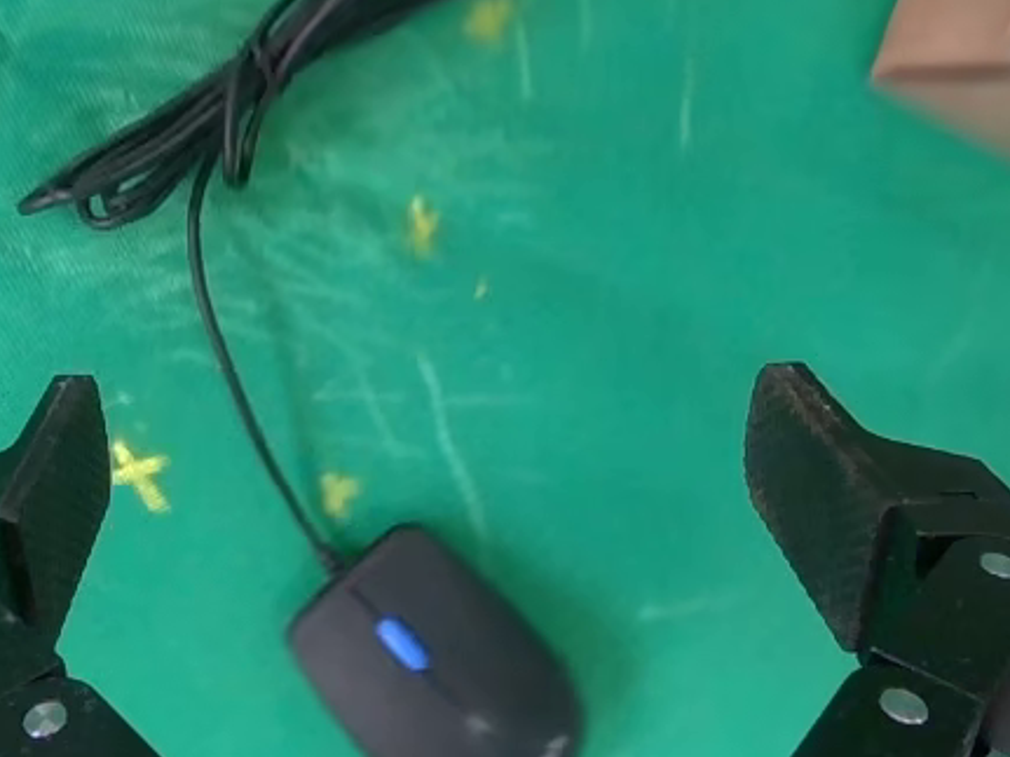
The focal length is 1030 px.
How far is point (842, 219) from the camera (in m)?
0.33
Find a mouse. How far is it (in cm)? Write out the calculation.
Location: (439, 666)
Opposite edges: (363, 750), (521, 615)
Size in the image = sqrt((521 - 363)**2 + (750 - 615)**2) = 208 px
Real size ~ 6.1 cm
Depth = focal length * real size / size in the image = 1030 * 6.1 / 208 = 30.2 cm
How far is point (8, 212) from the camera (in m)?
0.24
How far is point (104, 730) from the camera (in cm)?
8.0
